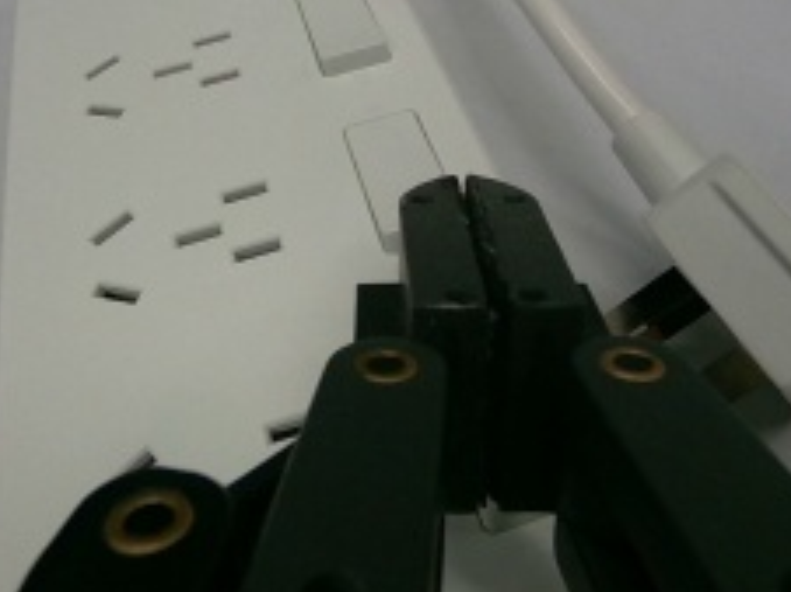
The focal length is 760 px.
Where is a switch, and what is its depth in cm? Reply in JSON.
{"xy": [397, 176], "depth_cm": 12.8}
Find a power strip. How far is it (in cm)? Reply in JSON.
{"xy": [162, 229], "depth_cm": 12.6}
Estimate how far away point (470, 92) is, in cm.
17.5
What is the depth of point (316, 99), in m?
0.14
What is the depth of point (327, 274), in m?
0.12
